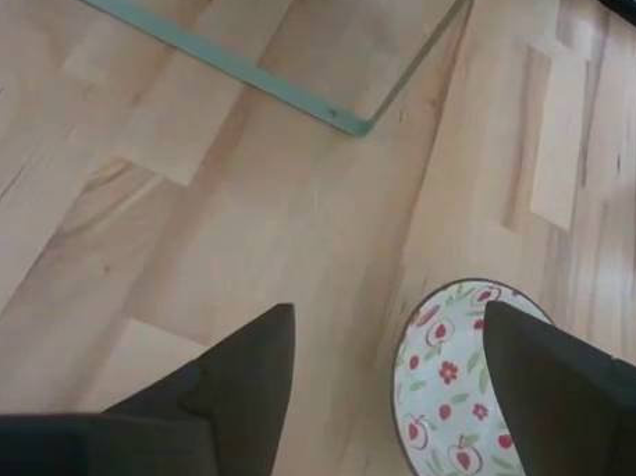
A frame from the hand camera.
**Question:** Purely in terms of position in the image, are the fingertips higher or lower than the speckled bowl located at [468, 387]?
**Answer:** higher

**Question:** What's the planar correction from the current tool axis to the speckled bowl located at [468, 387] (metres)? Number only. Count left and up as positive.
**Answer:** [-0.065, -0.132]

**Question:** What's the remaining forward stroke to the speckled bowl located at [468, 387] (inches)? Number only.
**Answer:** 5.7

